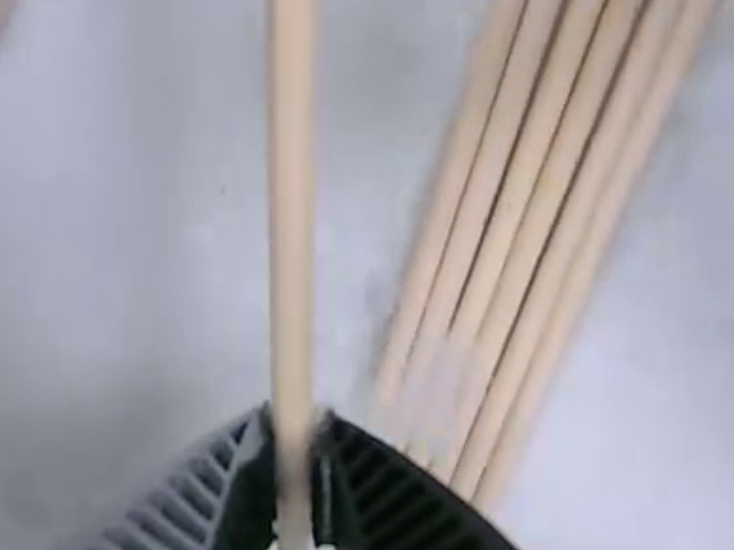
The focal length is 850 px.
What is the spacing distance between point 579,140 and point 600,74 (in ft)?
0.041

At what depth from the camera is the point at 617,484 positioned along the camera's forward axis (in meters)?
0.185

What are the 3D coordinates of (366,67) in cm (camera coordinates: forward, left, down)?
(16.4, 0.0, -4.0)

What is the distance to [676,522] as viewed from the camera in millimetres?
186

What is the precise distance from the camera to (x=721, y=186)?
0.166 m

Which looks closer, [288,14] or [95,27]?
[288,14]

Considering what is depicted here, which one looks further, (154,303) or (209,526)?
(154,303)

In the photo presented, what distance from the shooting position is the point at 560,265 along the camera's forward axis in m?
0.172

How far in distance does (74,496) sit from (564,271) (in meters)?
0.122

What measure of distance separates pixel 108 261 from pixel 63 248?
0.033 feet

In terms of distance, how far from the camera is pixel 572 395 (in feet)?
0.592

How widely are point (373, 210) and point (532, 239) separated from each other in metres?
0.032

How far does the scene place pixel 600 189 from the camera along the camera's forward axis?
0.551ft

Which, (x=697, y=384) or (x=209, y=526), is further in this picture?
(x=697, y=384)

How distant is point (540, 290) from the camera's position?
174mm

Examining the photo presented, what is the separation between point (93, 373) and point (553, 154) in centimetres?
10.9

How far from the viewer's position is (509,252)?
0.174 m

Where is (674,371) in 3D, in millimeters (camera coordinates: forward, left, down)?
(177, -63, 20)

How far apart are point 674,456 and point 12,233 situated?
148 mm

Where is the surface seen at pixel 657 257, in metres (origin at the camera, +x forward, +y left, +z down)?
(0.171, -0.057, -0.003)

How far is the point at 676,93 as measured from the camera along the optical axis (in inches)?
6.38
